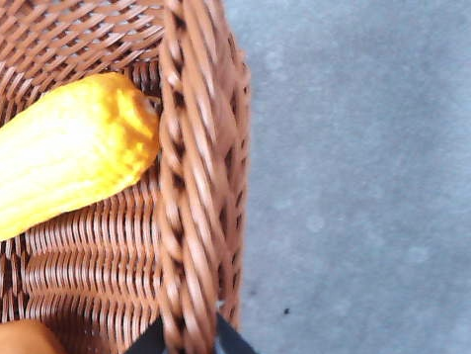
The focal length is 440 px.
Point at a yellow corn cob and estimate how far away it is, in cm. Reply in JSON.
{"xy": [85, 142], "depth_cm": 15.0}
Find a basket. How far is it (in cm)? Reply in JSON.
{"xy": [151, 252], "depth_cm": 18.3}
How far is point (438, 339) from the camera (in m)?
0.26
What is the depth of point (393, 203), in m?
0.28
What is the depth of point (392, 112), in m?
0.29
